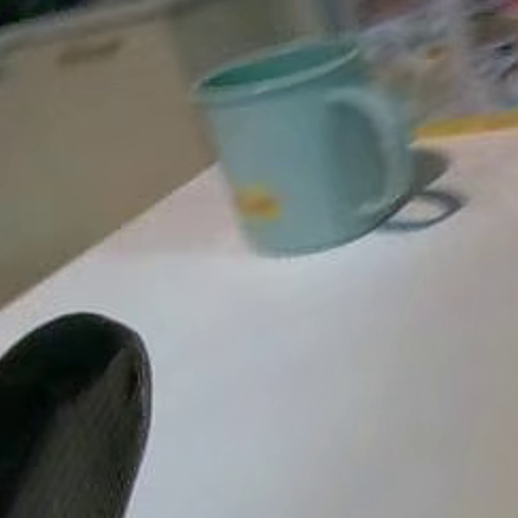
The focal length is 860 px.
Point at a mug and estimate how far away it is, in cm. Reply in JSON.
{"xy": [313, 143], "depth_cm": 37.0}
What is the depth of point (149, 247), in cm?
45.6
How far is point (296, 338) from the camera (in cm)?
31.9
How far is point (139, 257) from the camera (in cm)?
44.3
